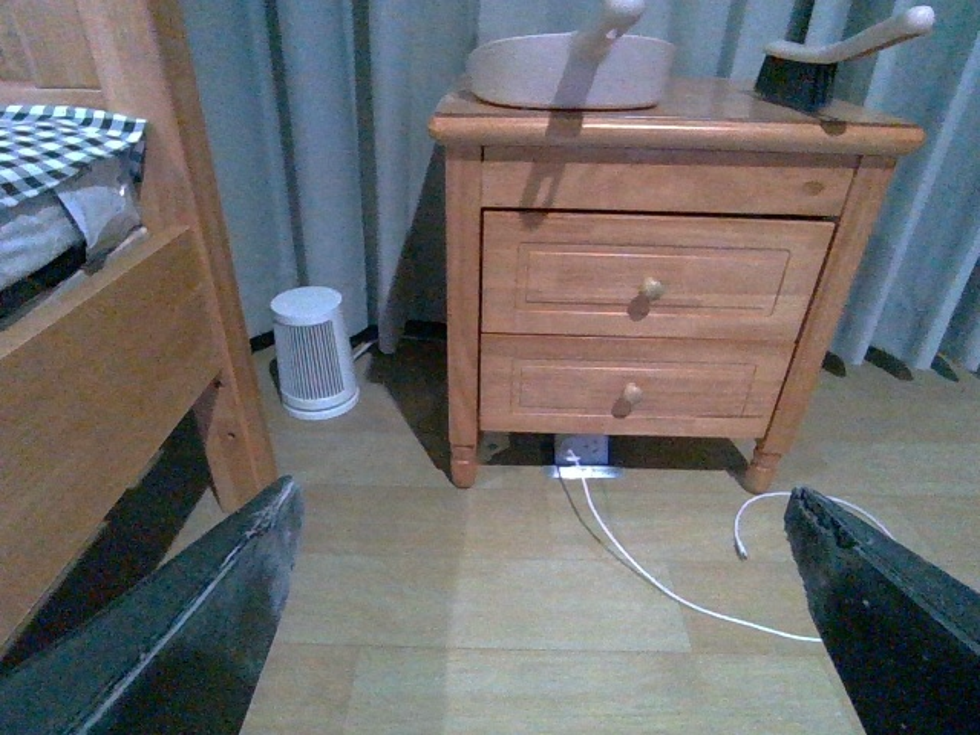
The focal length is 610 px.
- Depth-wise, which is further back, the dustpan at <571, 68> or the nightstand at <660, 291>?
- The nightstand, it's more distant.
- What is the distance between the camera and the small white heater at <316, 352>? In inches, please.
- Looks like 36.4 in.
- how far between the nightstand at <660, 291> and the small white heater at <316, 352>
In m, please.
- It's about 0.518 m.
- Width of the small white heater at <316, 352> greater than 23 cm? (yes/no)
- no
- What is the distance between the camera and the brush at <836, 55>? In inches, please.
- I'd say 23.1 in.
